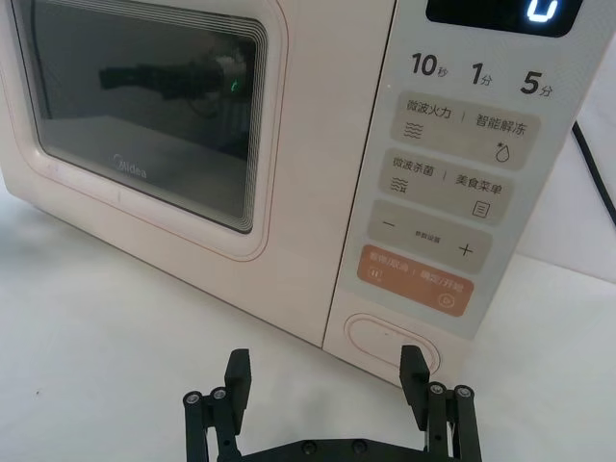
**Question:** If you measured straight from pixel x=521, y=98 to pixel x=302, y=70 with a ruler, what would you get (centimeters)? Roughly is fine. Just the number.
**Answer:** 10

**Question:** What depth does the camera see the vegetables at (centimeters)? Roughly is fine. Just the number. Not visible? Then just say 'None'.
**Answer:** None

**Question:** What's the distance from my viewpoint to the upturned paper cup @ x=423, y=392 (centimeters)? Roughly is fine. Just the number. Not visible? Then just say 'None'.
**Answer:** None

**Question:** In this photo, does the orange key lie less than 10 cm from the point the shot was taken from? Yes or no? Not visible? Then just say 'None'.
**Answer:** no

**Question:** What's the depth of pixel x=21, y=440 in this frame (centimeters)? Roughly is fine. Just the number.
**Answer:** 19

